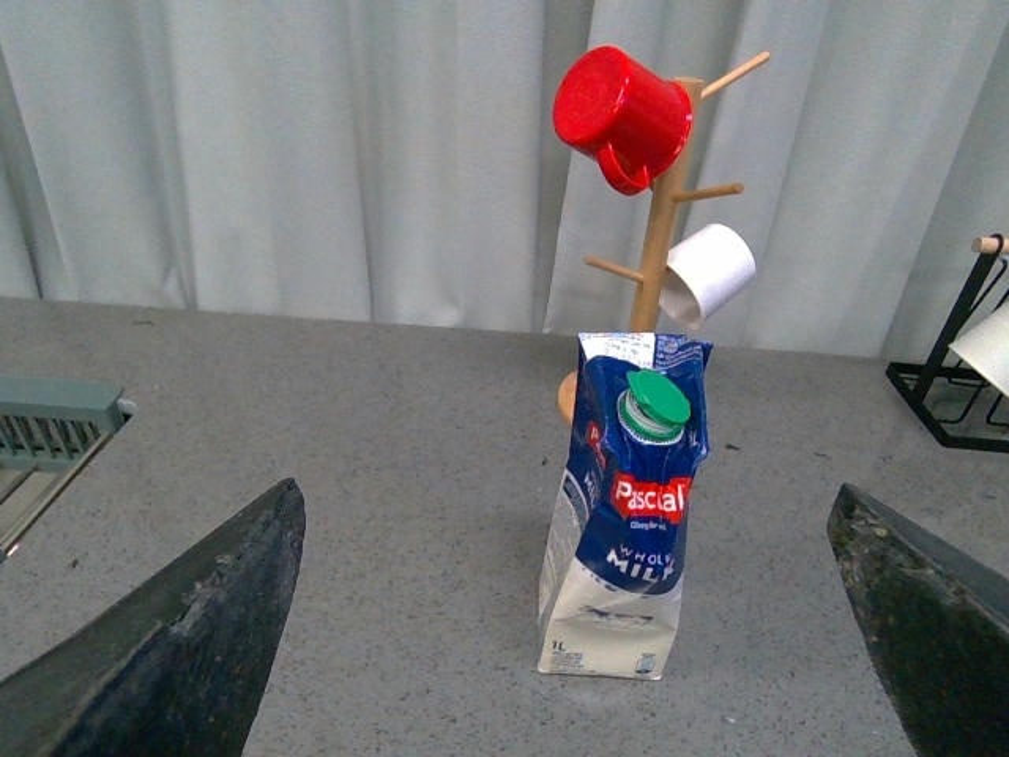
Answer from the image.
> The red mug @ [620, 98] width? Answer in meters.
Around 0.09 meters across.
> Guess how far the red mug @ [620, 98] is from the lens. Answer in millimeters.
389 millimeters, roughly.
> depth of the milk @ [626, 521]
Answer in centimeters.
Somewhere near 28 centimeters.
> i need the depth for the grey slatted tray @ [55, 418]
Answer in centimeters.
56 centimeters from the camera.
